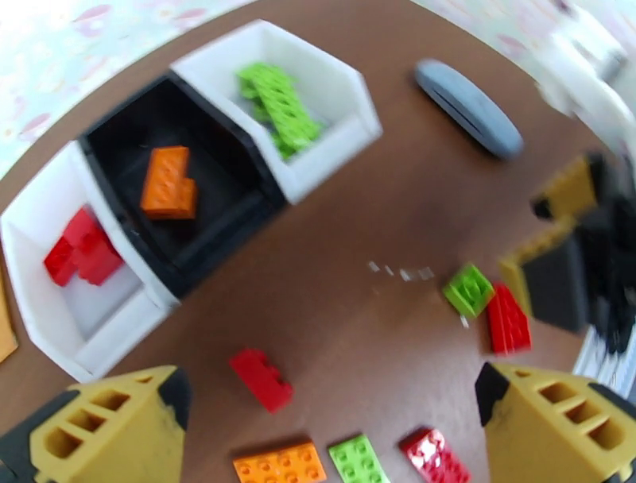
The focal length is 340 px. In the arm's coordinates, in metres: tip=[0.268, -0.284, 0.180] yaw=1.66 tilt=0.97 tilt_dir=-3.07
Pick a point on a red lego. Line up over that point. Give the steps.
Red lego: at (261, 378)
Where the gripper would land: (321, 393)
Error right in the picture: about -0.042 m
Error up in the picture: about 0.010 m
Picture right, in the arm's axes = (cos(yaw), sin(yaw)) = (cos(1.66), sin(1.66)) = (-0.089, 0.996)
Picture up, in the arm's axes = (-sin(yaw), cos(yaw)) = (-0.996, -0.089)
Move = error right * picture right + error up * picture up = -0.042 * (-0.089, 0.996) + 0.010 * (-0.996, -0.089) = (-0.006, -0.043) m
New position = tip + move = (0.268, -0.284) + (-0.006, -0.043) = (0.262, -0.327) m
Distance to move = sqrt((-0.006)^2 + (-0.043)^2) = 0.043 m
Lined up before moving (within 0.02 m)? 0.043 >= 0.02, so no
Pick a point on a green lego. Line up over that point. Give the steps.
Green lego: at (354, 457)
Where the gripper would land: (321, 393)
Error right in the picture: about 0.025 m
Error up in the picture: about -0.054 m
Picture right, in the arm's axes = (cos(yaw), sin(yaw)) = (cos(1.66), sin(1.66)) = (-0.089, 0.996)
Picture up, in the arm's axes = (-sin(yaw), cos(yaw)) = (-0.996, -0.089)
Move = error right * picture right + error up * picture up = 0.025 * (-0.089, 0.996) + (-0.054) * (-0.996, -0.089) = (0.052, 0.030) m
New position = tip + move = (0.268, -0.284) + (0.052, 0.030) = (0.320, -0.254) m
Distance to move = sqrt(0.052^2 + 0.030^2) = 0.060 m
Lined up before moving (within 0.02 m)? 0.060 >= 0.02, so no
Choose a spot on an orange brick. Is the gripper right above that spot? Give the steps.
Orange brick: at (296, 463)
Where the gripper would land: (321, 393)
Error right in the picture: about -0.018 m
Error up in the picture: about -0.058 m
Picture right, in the arm's axes = (cos(yaw), sin(yaw)) = (cos(1.66), sin(1.66)) = (-0.089, 0.996)
Picture up, in the arm's axes = (-sin(yaw), cos(yaw)) = (-0.996, -0.089)
Move = error right * picture right + error up * picture up = -0.018 * (-0.089, 0.996) + (-0.058) * (-0.996, -0.089) = (0.059, -0.013) m
New position = tip + move = (0.268, -0.284) + (0.059, -0.013) = (0.327, -0.297) m
Distance to move = sqrt(0.059^2 + (-0.013)^2) = 0.060 m
Lined up (within 0.02 m)? 0.060 >= 0.02, so no
